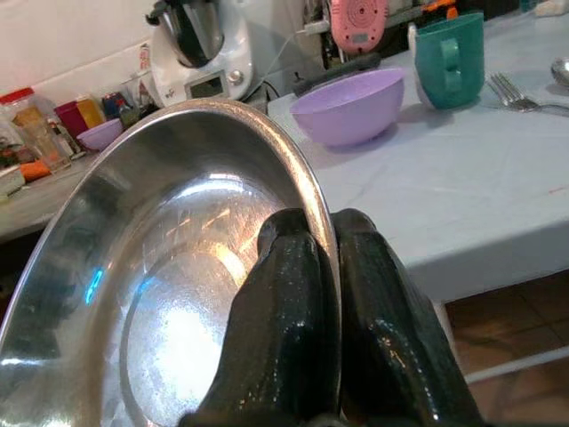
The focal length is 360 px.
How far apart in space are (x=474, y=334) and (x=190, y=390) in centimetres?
97.9

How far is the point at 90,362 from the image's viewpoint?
0.161 meters

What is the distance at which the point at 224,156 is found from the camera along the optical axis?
0.475 ft

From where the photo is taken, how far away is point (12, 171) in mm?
954

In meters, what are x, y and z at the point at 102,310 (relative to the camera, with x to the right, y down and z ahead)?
(-0.087, 0.049, 0.170)

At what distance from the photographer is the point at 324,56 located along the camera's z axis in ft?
3.428

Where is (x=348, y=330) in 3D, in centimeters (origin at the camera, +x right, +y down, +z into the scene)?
(1.1, 2.2, 6.4)

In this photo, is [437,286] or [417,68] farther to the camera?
[417,68]

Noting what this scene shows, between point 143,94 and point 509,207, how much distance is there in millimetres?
1113

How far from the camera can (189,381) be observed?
12.9 cm

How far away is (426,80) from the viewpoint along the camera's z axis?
41.8cm

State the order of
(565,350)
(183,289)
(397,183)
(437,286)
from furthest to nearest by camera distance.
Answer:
(565,350) > (397,183) > (437,286) > (183,289)

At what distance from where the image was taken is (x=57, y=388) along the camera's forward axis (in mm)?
155

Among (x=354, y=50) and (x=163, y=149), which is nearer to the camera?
(x=163, y=149)

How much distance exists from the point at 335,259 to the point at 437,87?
397mm

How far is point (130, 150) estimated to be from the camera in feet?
0.510

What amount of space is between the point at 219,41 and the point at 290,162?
3.161 ft

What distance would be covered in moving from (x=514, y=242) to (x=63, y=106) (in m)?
1.266

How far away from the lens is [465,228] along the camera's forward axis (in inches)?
9.69

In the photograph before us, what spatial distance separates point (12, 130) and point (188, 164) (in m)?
1.323

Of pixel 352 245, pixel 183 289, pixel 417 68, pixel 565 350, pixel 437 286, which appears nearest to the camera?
pixel 352 245

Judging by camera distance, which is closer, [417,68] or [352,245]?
[352,245]

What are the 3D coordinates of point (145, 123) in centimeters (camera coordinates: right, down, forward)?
(-5.7, -3.5, 14.7)
